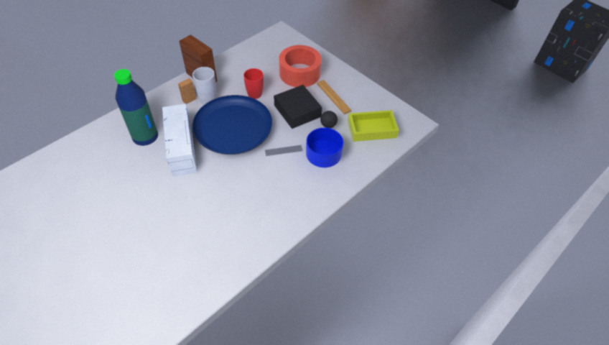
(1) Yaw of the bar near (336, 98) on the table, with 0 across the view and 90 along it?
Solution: 59 degrees
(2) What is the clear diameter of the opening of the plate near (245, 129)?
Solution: 6.9 inches
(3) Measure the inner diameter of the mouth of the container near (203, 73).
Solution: 1.8 inches
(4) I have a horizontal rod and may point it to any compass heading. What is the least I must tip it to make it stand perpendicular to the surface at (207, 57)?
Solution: 0 degrees
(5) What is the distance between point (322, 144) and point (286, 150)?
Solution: 3.2 inches
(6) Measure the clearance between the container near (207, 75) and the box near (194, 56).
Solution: 0.6 inches
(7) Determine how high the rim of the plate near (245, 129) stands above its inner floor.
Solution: 0.7 inches
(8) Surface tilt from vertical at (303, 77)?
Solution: 0 degrees
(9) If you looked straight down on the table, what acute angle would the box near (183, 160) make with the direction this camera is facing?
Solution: 16 degrees
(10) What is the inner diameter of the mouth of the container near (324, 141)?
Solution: 3.0 inches
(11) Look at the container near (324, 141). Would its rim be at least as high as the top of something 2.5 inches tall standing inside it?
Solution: No
